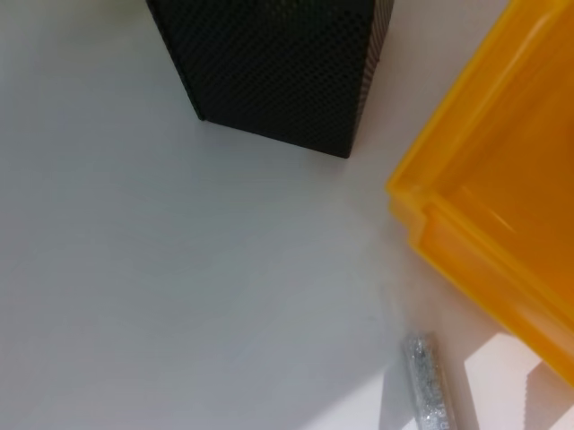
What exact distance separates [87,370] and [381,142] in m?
0.16

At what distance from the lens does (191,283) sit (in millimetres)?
227

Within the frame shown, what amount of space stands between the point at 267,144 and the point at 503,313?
4.75 inches

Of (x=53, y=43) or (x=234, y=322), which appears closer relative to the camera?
(x=234, y=322)

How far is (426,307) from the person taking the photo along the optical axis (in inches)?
8.72

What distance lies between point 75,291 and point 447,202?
0.506 feet

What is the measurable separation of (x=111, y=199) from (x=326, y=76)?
115mm

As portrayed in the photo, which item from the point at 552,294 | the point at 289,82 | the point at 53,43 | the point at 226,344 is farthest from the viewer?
the point at 53,43

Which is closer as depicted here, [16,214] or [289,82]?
[289,82]

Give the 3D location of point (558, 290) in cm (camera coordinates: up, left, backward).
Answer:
(-3.0, -10.6, -21.9)

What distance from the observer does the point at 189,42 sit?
185mm

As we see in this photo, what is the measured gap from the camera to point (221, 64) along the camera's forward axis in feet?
0.64

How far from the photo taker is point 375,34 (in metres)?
0.18

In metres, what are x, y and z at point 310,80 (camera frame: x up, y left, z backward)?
(0.047, -0.006, -0.186)

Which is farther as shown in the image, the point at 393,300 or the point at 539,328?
the point at 393,300

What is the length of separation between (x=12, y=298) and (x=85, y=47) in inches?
4.78

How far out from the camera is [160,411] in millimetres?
213

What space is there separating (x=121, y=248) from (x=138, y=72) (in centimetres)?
8.5

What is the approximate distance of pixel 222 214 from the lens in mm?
235

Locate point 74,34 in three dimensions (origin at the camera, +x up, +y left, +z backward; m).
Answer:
(0.088, 0.105, -0.264)

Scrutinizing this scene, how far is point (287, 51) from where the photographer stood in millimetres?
173

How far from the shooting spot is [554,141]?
23.6 centimetres

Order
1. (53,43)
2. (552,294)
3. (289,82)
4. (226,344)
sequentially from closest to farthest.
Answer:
(552,294) → (289,82) → (226,344) → (53,43)
